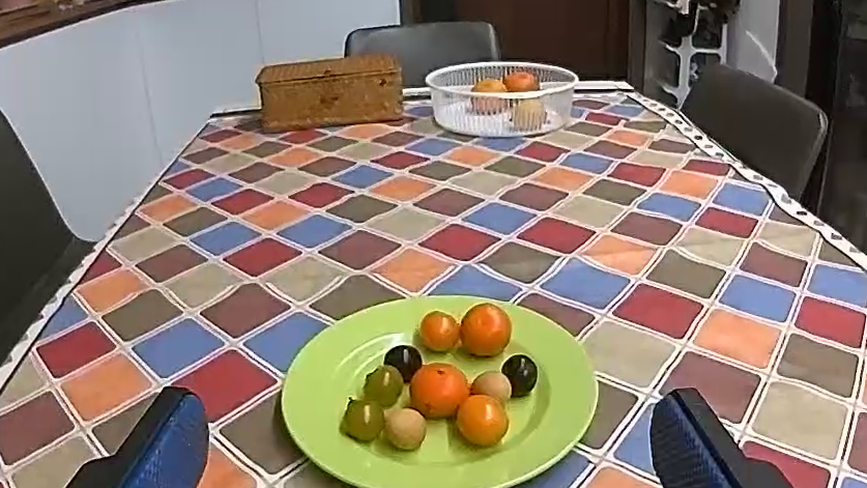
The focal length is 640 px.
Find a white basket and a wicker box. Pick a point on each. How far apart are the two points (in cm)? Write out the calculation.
White basket: pixel (462, 111), depth ≈ 100.3 cm
Wicker box: pixel (329, 91), depth ≈ 108.8 cm
Offset across the image ≈ 23.2 cm
Depth offset = 108.8 − 100.3 = 8.5 cm
Total distance = √(offset across the image² + depth offset²) = √(23.2² + 8.5²) = 24.7 cm
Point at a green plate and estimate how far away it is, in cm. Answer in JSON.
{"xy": [548, 419], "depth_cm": 40.8}
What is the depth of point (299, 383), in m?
0.444
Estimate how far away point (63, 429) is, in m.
0.417
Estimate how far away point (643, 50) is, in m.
2.391
